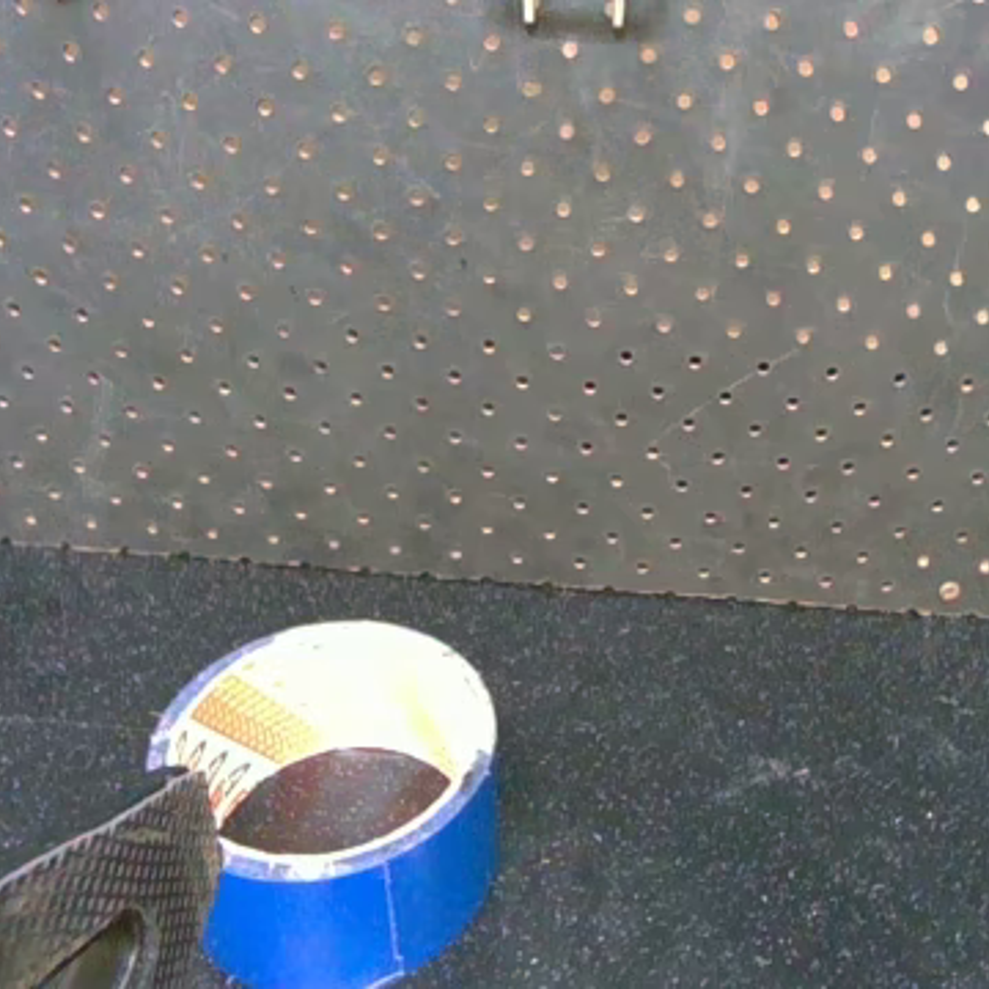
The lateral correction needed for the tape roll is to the left.
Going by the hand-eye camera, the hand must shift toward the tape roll down.
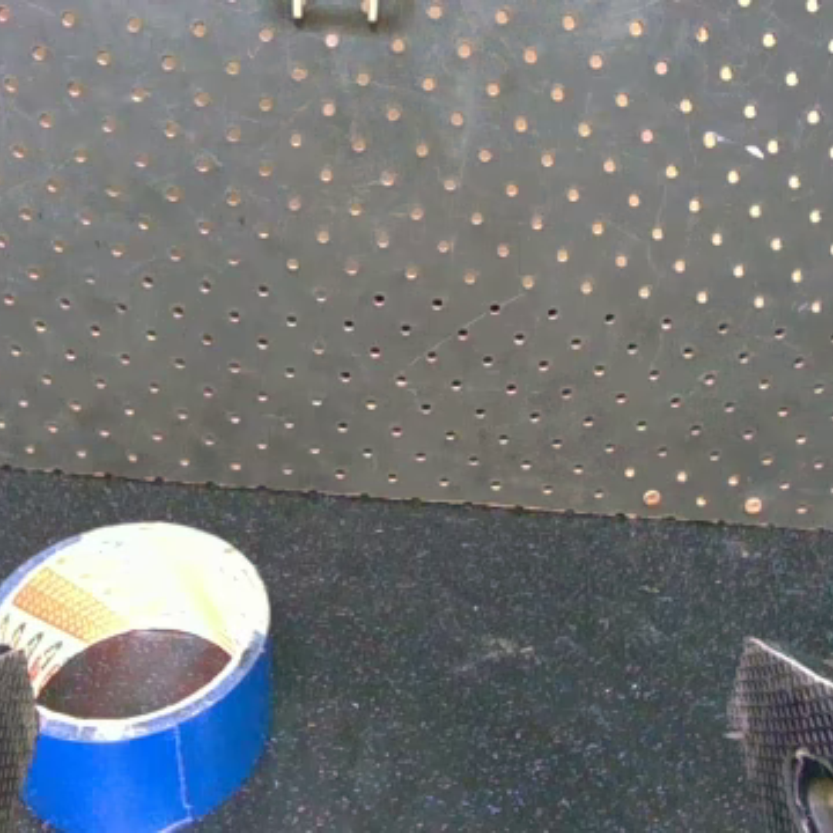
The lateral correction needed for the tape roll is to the left.
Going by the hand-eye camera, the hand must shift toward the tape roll down.
